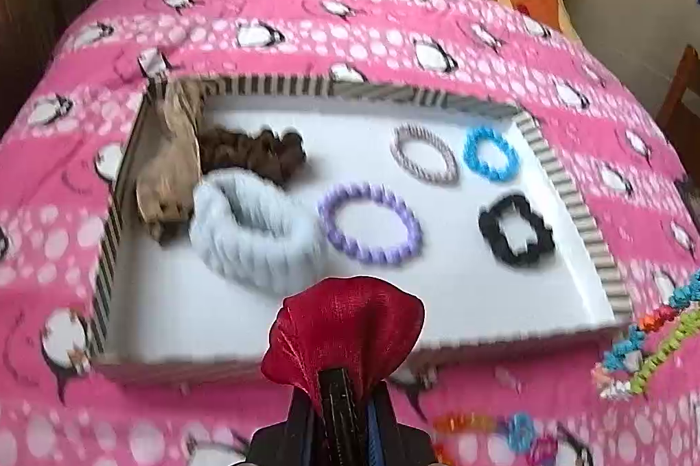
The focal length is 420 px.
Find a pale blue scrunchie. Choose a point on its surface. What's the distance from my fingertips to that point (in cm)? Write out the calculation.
Where the fingertips would meet: pixel (336, 405), depth ≈ 13.1 cm
Pale blue scrunchie: pixel (253, 234), depth ≈ 20.4 cm
Ahead = object depth − fingertip depth = 20.4 − 13.1 = 7.3 cm
Right of the fingertips ≈ -4.1 cm
Down from the fingertips ≈ -6.5 cm
Total distance = √(ahead² + right² + down²) = √(7.3² + (-4.1)² + (-6.5)²) = 10.6 cm
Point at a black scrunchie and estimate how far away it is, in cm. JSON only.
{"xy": [489, 216], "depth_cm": 29.4}
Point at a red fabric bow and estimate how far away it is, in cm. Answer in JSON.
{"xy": [360, 324], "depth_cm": 11.1}
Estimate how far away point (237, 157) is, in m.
0.267
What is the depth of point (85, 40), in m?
0.332
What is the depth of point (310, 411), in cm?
10.2
